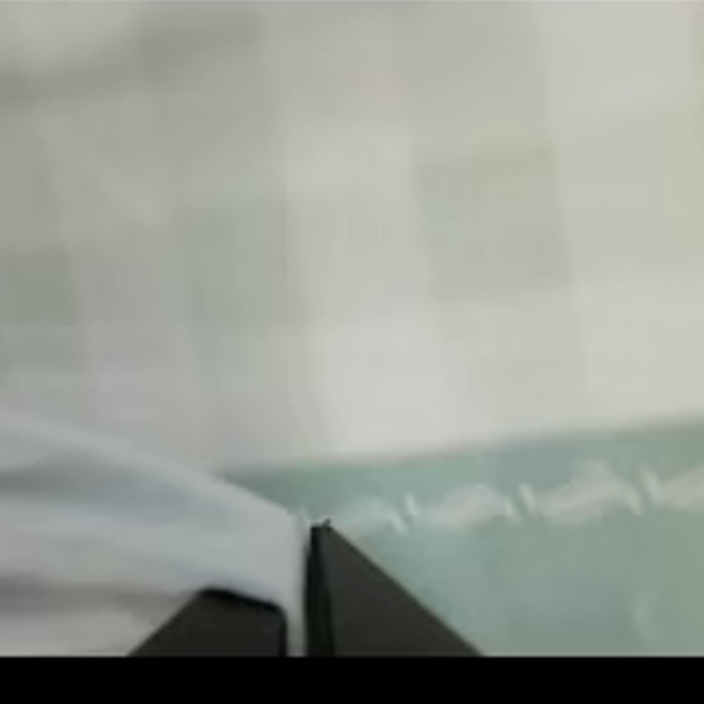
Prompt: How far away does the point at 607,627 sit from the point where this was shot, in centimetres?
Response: 28.0 cm

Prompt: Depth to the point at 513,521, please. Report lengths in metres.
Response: 0.284 m

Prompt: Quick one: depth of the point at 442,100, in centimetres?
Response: 27.8 cm

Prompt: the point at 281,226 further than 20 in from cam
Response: No

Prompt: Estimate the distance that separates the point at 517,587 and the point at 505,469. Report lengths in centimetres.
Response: 3.8 cm

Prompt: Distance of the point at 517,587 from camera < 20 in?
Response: Yes

